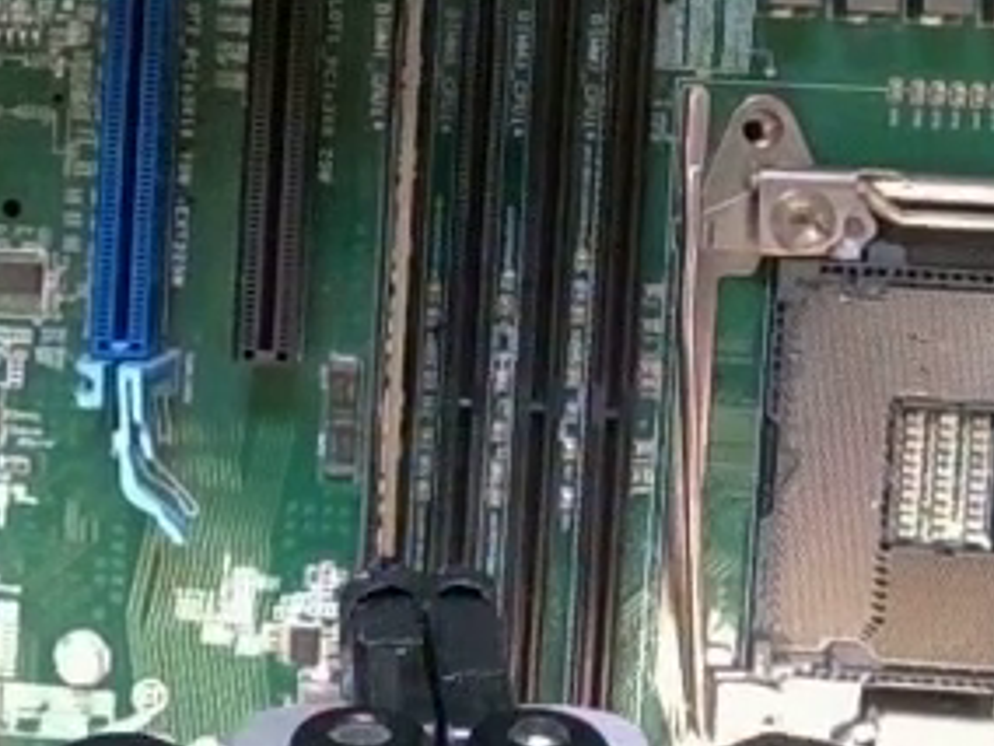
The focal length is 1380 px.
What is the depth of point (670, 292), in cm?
19.4
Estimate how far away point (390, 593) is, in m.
0.153
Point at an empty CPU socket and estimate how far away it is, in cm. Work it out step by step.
Location: (957, 429)
Edge pixels: (935, 678), (961, 276)
Size in the image = √((961 - 935)² + (678 - 276)²) = 403 px
Real size ≈ 5.6 cm
Distance from the camera = focal length × real size / size in the image = 1380 × 5.6 / 403 = 19.2 cm
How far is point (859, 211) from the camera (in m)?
0.191
